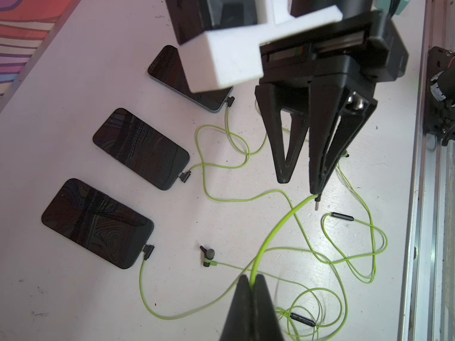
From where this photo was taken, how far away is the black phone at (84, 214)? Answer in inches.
roughly 11.5 in
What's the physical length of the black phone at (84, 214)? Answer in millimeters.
roughly 150 mm
